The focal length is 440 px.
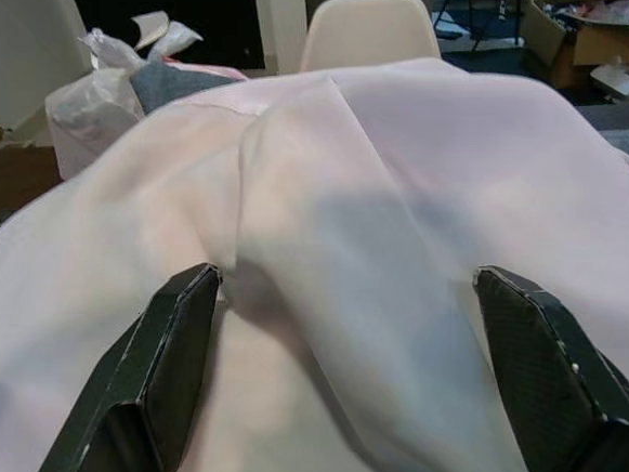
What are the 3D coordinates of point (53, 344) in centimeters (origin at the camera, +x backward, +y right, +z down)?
(-10.5, -6.2, 2.6)

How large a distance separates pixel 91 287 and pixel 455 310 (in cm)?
9.0

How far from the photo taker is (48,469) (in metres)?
0.064

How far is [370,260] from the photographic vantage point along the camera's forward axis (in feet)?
0.310

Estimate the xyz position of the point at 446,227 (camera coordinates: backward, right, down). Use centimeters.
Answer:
(-11.5, 3.4, -0.2)

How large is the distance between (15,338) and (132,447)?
0.058 metres

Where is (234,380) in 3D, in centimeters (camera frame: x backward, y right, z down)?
(-9.9, -1.8, 3.2)

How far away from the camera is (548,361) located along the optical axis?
0.077 m

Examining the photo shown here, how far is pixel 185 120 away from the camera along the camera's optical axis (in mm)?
158

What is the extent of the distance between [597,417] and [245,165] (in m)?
0.086

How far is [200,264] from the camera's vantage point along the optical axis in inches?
3.97

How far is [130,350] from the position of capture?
0.246 feet

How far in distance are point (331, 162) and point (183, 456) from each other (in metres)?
0.070

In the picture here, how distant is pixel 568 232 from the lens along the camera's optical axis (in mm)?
120

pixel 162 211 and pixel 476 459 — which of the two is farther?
pixel 162 211

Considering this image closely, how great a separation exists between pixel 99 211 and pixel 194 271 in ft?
0.167

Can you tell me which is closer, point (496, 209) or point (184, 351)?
point (184, 351)

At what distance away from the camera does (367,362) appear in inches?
3.35

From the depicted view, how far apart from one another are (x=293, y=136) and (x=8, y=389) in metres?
0.085

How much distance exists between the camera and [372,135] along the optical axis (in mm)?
116
